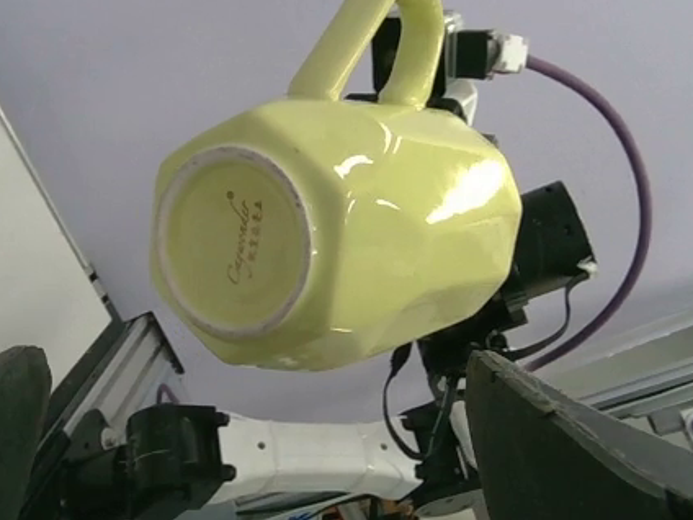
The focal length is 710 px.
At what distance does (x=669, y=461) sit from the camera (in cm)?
8.9

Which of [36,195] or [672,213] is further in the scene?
[672,213]

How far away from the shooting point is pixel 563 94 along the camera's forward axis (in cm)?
81.2

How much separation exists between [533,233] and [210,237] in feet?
0.817

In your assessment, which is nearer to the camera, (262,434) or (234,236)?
(234,236)

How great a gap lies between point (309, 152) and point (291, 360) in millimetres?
52

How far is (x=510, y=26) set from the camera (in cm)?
78.0

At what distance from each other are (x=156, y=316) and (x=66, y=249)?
0.552 feet

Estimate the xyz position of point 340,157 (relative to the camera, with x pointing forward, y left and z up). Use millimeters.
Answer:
(163, 2, 23)

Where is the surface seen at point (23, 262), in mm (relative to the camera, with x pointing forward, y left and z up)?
(658, 313, -2)

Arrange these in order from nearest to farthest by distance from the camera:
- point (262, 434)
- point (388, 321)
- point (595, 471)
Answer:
point (595, 471)
point (388, 321)
point (262, 434)

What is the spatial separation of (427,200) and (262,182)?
0.047m

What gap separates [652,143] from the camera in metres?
0.835

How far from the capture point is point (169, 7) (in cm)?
73.9

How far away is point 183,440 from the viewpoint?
1.762 feet

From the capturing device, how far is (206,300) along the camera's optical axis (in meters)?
0.172

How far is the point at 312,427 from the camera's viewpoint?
611 millimetres

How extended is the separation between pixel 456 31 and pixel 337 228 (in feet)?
0.763

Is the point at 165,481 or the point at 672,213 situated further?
the point at 672,213

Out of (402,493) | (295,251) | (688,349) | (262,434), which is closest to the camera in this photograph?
(295,251)

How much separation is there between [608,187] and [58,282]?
0.626 m

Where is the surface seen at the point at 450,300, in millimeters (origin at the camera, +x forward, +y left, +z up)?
(207, -29, -12)

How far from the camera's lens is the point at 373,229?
0.542 ft
